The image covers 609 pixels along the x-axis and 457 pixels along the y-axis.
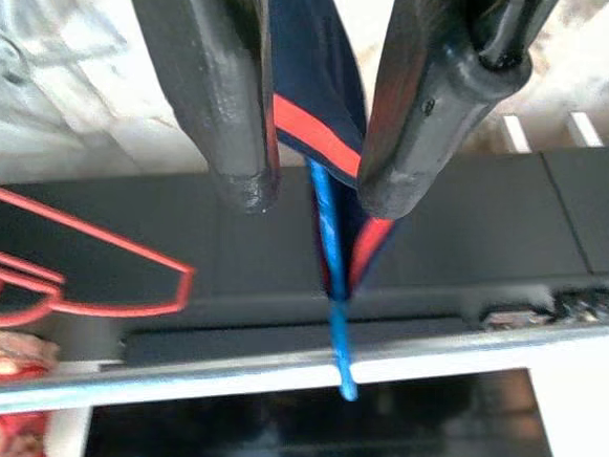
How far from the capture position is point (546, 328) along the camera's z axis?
210 mm

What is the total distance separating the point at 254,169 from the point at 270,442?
94.9 centimetres

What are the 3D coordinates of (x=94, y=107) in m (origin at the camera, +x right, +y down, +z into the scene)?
(-0.541, -0.313, 1.086)

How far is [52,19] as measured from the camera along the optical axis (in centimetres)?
90.0

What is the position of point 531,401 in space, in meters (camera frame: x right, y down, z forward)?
(0.507, 0.387, 0.902)

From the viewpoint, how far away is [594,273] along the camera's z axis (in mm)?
813

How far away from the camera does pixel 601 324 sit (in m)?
0.212

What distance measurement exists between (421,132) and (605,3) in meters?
1.155

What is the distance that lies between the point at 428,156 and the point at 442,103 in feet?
0.038

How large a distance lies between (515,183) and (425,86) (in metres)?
0.975

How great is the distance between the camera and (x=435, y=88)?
62 mm

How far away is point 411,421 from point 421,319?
0.236 metres

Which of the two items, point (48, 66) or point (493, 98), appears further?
point (48, 66)

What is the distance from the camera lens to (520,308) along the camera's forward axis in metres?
0.864

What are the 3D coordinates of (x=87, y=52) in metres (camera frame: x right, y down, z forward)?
(-0.496, -0.402, 0.963)

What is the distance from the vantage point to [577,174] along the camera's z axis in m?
0.928

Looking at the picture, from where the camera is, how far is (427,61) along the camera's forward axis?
0.203 feet

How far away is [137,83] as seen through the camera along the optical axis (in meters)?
1.028

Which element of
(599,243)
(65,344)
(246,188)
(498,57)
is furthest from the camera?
(65,344)

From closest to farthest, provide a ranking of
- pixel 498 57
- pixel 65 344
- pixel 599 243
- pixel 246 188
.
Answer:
1. pixel 498 57
2. pixel 246 188
3. pixel 599 243
4. pixel 65 344

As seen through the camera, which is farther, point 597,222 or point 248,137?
point 597,222

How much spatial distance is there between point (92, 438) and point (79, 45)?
88.7 centimetres

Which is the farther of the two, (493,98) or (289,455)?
(289,455)
